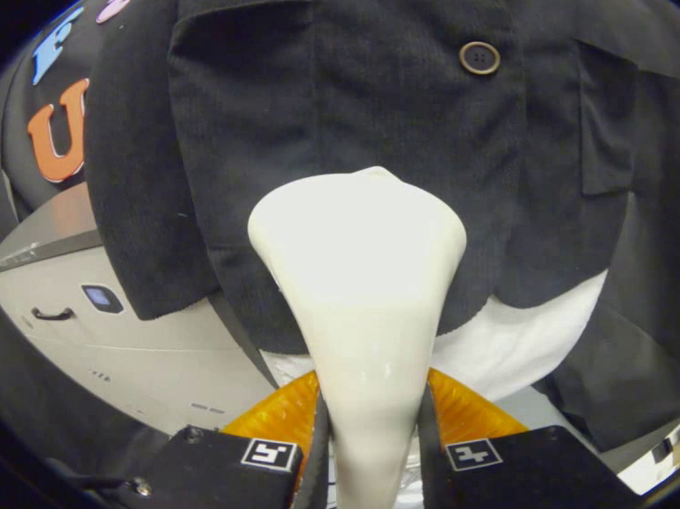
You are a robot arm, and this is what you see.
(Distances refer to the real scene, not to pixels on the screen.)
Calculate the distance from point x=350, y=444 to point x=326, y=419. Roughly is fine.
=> 17 mm
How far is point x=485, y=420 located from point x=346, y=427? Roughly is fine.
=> 54 mm
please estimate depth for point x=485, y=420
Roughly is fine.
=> 78 mm
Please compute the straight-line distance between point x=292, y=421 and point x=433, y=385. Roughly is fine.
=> 64 mm
